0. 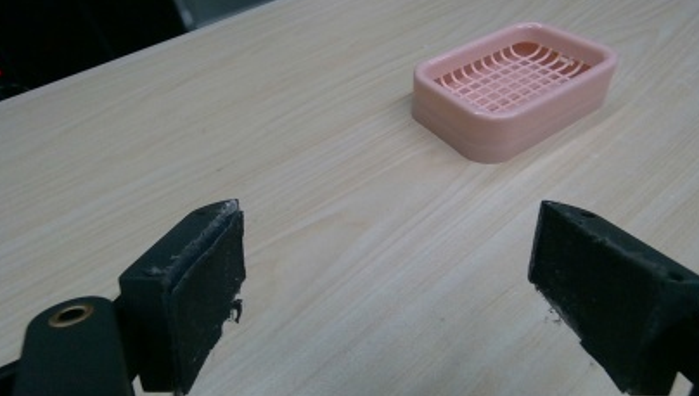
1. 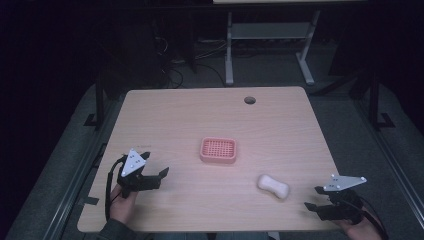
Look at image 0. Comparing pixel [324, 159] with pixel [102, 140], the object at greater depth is pixel [102, 140].
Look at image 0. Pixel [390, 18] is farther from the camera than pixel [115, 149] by 10 centimeters.
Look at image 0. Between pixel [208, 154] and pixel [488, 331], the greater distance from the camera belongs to pixel [208, 154].
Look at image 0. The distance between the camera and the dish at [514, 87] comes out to 26 centimeters.
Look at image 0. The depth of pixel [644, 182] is 21 centimeters.
